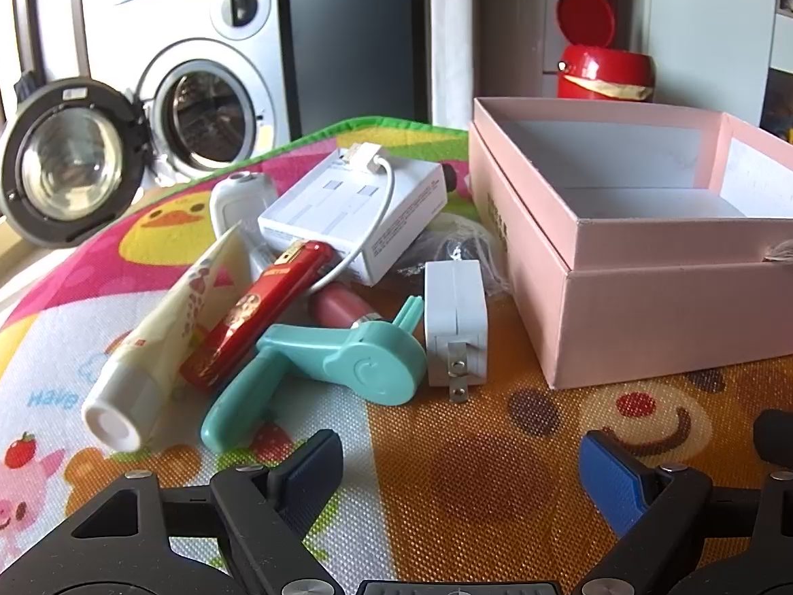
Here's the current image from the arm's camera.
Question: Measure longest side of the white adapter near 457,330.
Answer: 0.054 meters.

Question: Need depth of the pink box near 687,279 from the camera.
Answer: 0.166 meters.

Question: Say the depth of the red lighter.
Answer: 0.207 meters.

